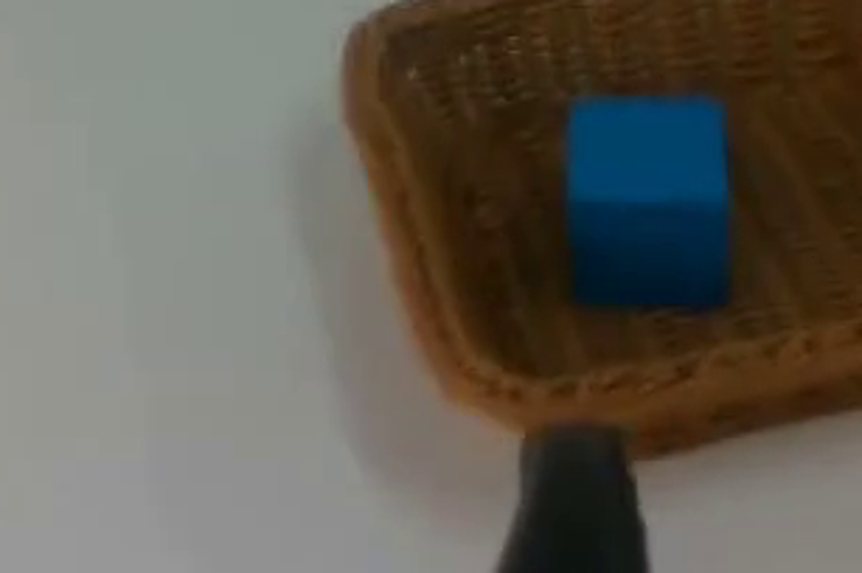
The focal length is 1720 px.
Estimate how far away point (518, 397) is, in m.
0.475
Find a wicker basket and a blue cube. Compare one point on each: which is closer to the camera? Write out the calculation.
Wicker basket: at (821, 18), depth ≈ 63.5 cm
Blue cube: at (647, 158), depth ≈ 54.2 cm
Comparison: 54.2 < 63.5
Answer: blue cube
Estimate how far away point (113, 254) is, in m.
0.615
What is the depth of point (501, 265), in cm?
58.2
